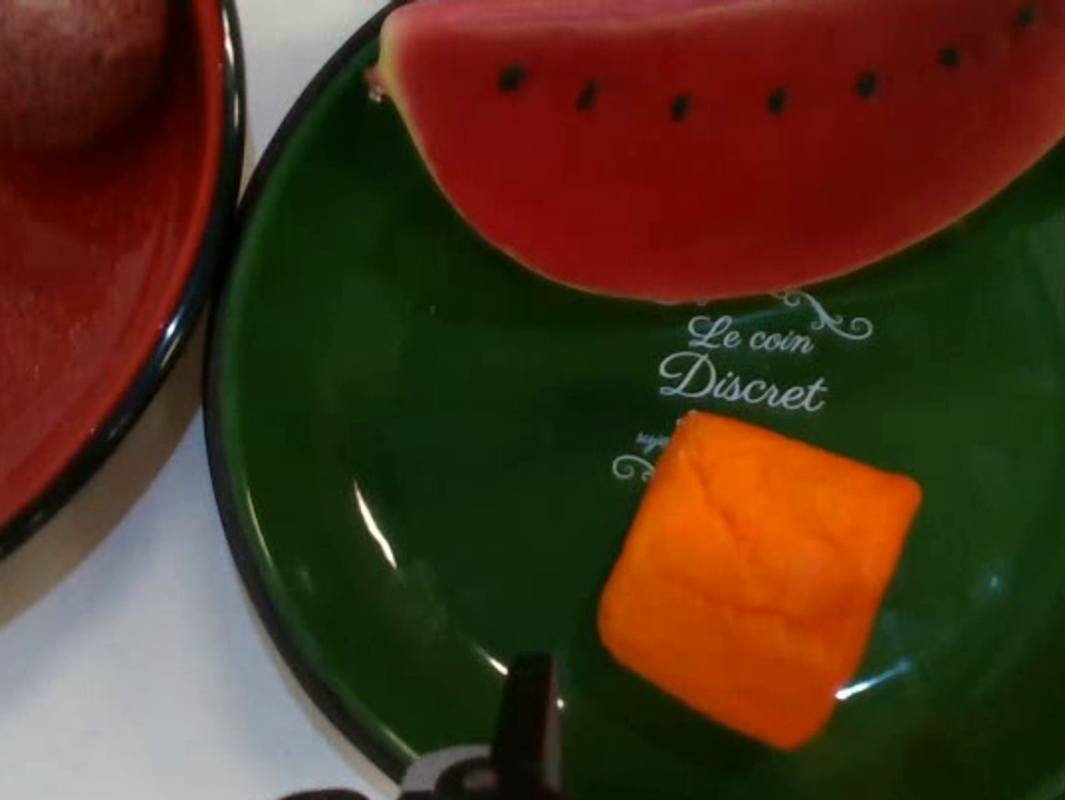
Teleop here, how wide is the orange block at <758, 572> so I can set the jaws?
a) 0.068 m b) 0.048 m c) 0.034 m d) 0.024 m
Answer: b) 0.048 m
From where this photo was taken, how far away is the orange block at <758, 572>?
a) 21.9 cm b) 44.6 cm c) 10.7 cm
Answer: a) 21.9 cm
